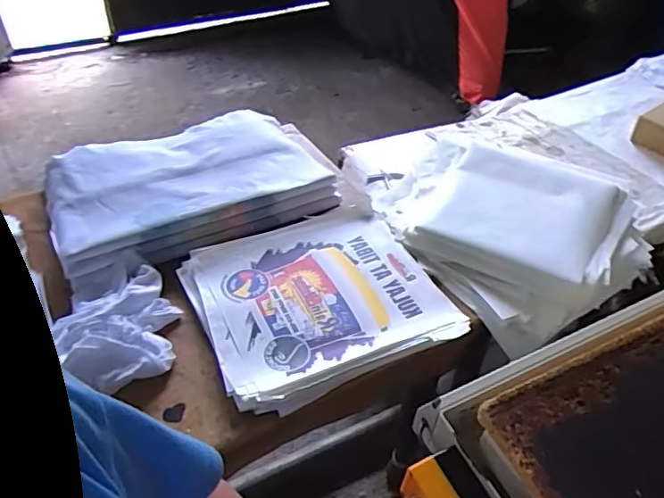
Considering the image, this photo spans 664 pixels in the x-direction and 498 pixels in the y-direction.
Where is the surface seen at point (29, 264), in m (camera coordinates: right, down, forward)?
(-0.568, 0.029, 1.022)

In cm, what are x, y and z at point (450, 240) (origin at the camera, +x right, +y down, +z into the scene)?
(22.8, -1.6, 105.0)

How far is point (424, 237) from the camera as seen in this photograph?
1062 mm

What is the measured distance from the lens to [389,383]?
0.923 meters

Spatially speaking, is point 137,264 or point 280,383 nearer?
point 280,383

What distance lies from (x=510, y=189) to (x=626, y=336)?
51.6 centimetres

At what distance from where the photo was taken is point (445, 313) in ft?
3.072

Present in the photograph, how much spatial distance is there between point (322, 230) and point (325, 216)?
52mm

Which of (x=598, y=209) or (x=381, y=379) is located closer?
(x=381, y=379)

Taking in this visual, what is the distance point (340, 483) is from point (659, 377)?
3.385ft

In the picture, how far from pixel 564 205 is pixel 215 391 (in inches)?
30.57

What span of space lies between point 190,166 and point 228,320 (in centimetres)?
41.6

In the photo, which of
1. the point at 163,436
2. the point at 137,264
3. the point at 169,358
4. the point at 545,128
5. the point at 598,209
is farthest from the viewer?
the point at 545,128

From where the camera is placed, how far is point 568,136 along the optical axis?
4.950 feet

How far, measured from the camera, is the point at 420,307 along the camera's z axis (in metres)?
0.953

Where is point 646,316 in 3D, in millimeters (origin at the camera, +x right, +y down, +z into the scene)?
(420, 90, 729)

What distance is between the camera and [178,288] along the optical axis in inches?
39.05

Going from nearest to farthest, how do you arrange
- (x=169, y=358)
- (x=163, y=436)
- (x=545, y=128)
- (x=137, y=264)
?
(x=163, y=436)
(x=169, y=358)
(x=137, y=264)
(x=545, y=128)

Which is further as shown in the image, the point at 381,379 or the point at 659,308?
the point at 381,379

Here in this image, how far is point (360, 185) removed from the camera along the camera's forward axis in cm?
130.3

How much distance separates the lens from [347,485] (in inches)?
58.42

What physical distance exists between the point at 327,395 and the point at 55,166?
2.504 feet

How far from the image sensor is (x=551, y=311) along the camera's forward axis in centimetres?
96.1
